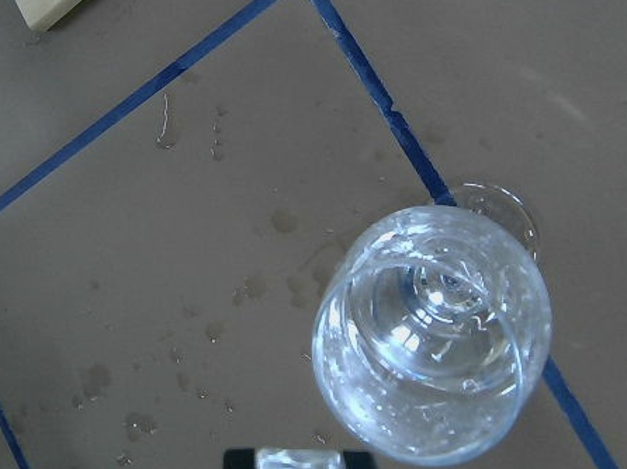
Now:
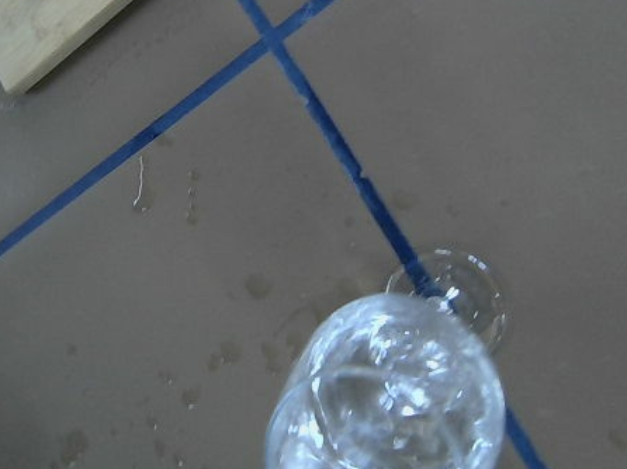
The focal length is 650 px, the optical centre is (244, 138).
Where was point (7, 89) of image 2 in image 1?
[30, 25]
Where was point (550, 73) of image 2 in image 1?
[589, 3]
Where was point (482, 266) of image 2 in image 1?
[516, 199]
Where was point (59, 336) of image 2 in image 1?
[82, 273]
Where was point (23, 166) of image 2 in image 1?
[46, 104]
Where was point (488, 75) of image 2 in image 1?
[525, 5]
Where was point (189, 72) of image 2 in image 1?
[216, 6]
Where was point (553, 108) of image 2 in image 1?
[591, 39]
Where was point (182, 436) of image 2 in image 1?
[205, 369]
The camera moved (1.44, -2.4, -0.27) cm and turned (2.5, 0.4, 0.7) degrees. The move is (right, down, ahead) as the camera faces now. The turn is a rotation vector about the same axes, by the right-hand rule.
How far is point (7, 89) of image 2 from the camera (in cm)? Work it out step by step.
Match in image 1: (30, 25)
Lens distortion: small
With the camera's turn undone = (30, 25) rotated by (-2.5, -0.4, -0.7) degrees = (25, 56)
Shift in y = 56 − 89 = -33 px
Pixels from centre = 56 − 138 = -82 px
Depth = (focal length × move down − pixels from centre × move ahead) ÷ shift = (650 × (-2.4) − (-82) × (-0.27)) ÷ (-33) = (-1560 − 22.14) ÷ (-33) = -1582.14 ÷ (-33) = 47.9 cm
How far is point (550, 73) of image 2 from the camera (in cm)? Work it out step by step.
Match in image 1: (589, 3)
Lens distortion: small
With the camera's turn undone = (589, 3) rotated by (-2.5, -0.4, -0.7) degrees = (579, 29)
Shift in y = 29 − 73 = -44 px
Pixels from centre = 29 − 138 = -109 px
Depth = (focal length × move down − pixels from centre × move ahead) ÷ shift = (650 × (-2.4) − (-109) × (-0.27)) ÷ (-44) = (-1560 − 29.43) ÷ (-44) = -1589.43 ÷ (-44) = 36.1 cm
